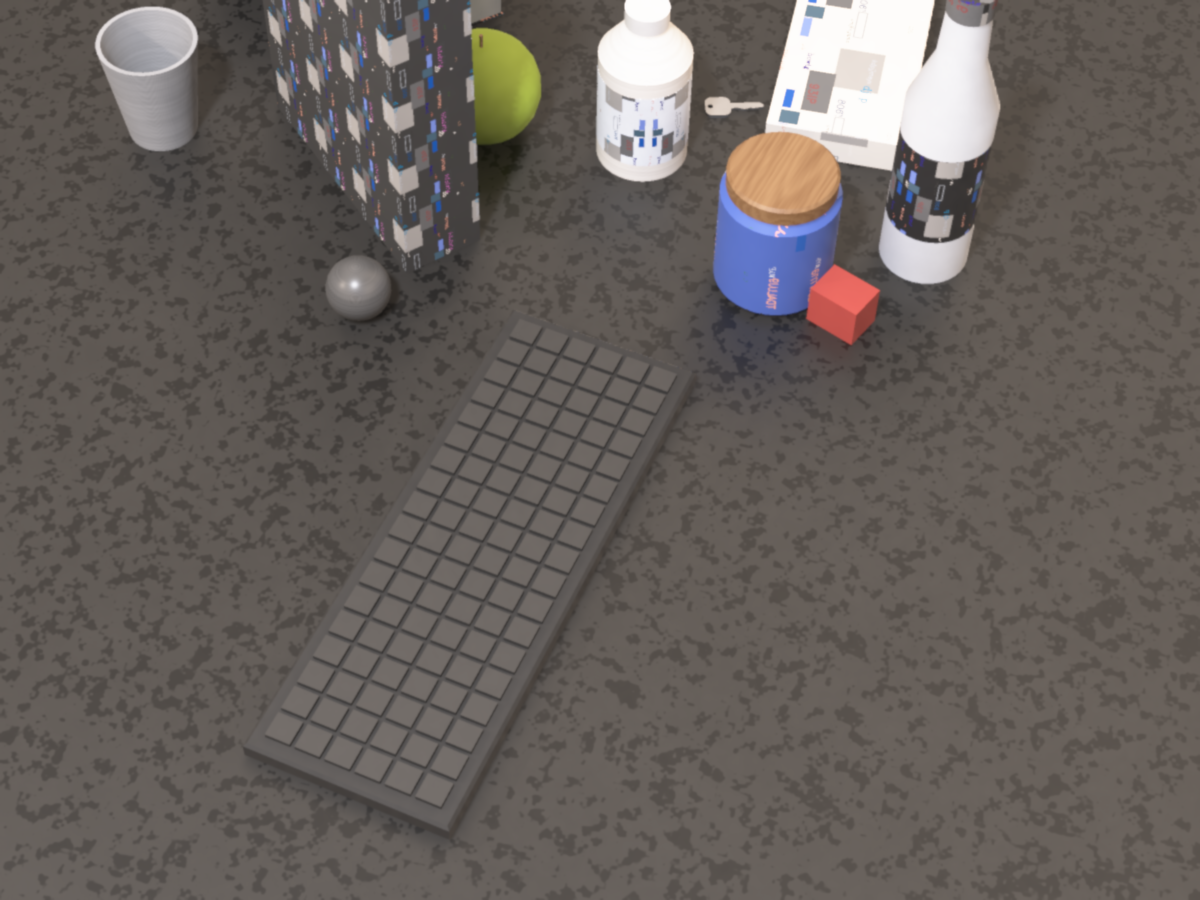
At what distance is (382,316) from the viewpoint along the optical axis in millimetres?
1444

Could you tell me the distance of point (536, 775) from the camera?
48.79 inches

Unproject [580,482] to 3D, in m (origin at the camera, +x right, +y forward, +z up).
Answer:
(-0.012, 1.343, -0.020)

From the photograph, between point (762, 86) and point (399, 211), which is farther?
point (762, 86)

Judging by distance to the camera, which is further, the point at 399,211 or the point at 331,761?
the point at 399,211

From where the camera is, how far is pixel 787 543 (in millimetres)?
1338

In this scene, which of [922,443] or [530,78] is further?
[530,78]

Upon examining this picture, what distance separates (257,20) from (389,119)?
304mm

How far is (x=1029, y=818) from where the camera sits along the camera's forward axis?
4.027ft

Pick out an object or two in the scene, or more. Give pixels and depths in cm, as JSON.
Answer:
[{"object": "cup", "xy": [155, 95], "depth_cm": 148.1}, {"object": "key", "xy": [725, 107], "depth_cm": 156.3}]

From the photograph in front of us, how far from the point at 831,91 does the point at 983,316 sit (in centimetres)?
20.8

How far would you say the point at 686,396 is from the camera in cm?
139.9

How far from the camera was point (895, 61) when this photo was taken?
5.118 ft

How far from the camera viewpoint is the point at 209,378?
55.51 inches

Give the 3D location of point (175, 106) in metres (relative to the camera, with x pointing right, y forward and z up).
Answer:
(-0.291, 1.498, 0.236)

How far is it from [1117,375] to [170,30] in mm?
684

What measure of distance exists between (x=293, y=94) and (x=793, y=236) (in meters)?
0.376

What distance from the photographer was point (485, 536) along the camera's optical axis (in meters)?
1.319
